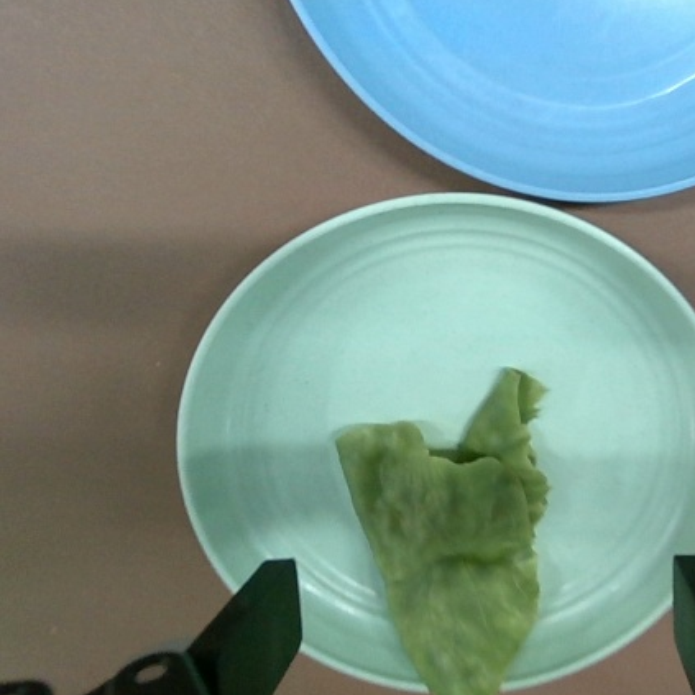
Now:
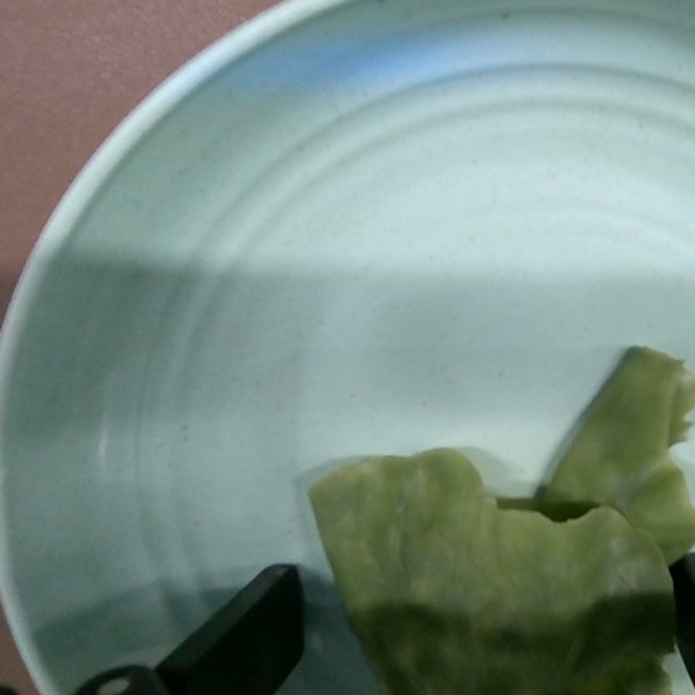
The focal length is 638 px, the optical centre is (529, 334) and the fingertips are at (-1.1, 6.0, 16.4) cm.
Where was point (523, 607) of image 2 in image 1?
[443, 507]
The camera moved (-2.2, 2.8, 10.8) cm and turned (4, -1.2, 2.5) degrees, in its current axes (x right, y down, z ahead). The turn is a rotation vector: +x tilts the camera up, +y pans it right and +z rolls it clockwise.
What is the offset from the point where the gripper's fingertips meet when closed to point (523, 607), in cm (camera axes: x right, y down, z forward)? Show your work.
Match in image 1: (443, 507)
Lens distortion: small
With the camera's turn undone = (443, 507) rotated by (-4, 1.2, -2.5) degrees = (464, 559)
Disparity in x = 464 - 523 = -59 px
Pixels from centre = 464 - 529 = -65 px
Depth = (focal length × move right - pixels from centre × move ahead) / disparity = (638 × (-2.2) - (-65) × 10.8) / (-59) = (-1403.6 - (-702)) / (-59) = -701.6 / (-59) = 11.9 cm
Right of the camera = (x - centre x) × depth / focal length = (523 - 529) × 11.9 / 638 = -0.1 cm
Down from the camera = (y - centre y) × depth / focal length = (607 - 334) × 11.9 / 638 = 5.1 cm
From the fingertips = (right, down, depth) - fingertips = (-0.1, 5.1, 11.9) - (-1.1, 6.0, 16.4) = (1.0, -0.9, -4.5) cm
Would the fingertips close on that exact spot? maybe
